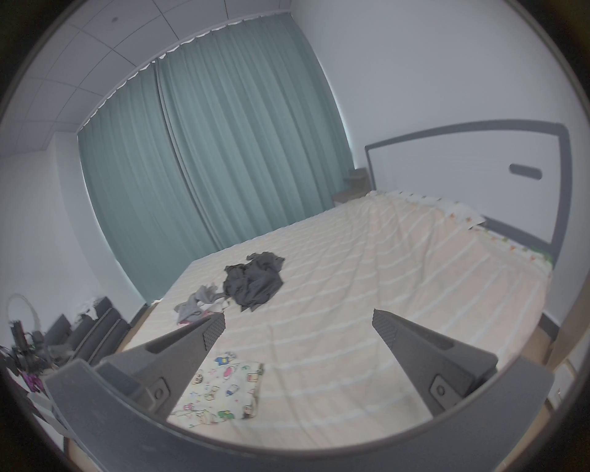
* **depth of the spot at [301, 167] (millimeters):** 1565
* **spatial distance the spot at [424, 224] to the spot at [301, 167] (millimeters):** 1309
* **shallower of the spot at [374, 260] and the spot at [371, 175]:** spot at [374, 260]
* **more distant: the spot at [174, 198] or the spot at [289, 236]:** spot at [174, 198]
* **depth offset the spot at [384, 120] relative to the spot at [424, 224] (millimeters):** 371
